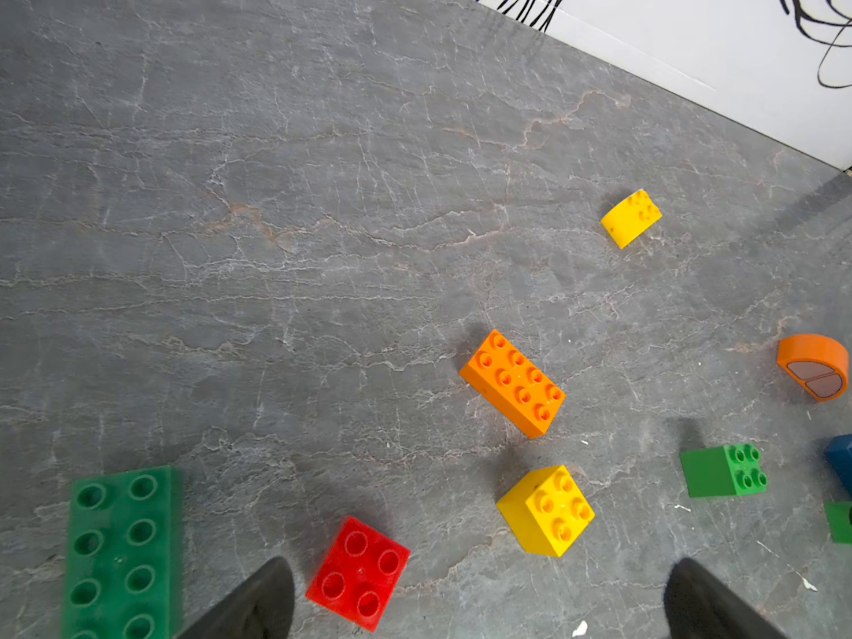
How should I move — left/right, up/down — so the gripper aims at the red square brick? Reply in plain English.
=> 0.051 m to the left and 0.061 m down in the gripper's frame.
What is the projected distance from the fingertips to the red square brick along the approach direction? Reply in plain English.
=> 0.042 m ahead.
